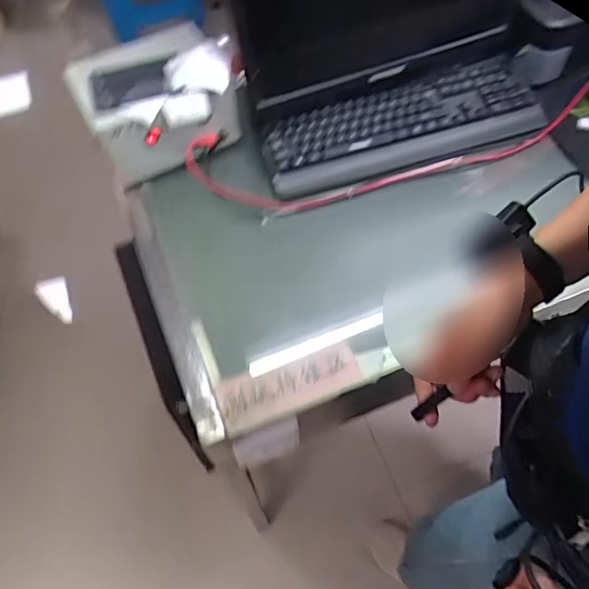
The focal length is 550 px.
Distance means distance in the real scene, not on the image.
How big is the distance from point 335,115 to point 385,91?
0.084 m

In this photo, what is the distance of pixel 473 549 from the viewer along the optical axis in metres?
0.667

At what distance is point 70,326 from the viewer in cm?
162.0

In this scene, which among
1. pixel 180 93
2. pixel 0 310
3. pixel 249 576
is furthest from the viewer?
pixel 0 310

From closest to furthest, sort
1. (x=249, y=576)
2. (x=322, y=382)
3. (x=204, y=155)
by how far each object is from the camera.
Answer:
(x=322, y=382), (x=204, y=155), (x=249, y=576)

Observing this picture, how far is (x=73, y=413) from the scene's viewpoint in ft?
5.310

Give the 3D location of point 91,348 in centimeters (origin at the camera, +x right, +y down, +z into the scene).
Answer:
(-61.1, 16.2, 165.5)

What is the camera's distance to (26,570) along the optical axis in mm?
1382

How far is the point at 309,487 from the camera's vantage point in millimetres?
1336

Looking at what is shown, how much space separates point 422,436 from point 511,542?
2.516 feet

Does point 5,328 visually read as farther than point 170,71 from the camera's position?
Yes

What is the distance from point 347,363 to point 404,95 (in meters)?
0.445

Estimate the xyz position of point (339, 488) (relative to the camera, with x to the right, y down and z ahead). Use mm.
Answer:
(111, 475, 1347)

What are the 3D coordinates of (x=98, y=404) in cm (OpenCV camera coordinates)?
(-58.0, 32.4, 162.6)

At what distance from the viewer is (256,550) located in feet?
4.326

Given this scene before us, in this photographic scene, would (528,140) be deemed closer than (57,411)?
Yes

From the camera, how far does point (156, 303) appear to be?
79.3cm

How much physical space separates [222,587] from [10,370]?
83.8 cm

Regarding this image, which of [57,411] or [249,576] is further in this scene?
[57,411]

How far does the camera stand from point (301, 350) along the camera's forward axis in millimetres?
1288

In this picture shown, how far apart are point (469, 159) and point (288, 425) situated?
0.474 meters

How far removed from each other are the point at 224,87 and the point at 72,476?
1.216 metres

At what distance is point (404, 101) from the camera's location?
0.854 m
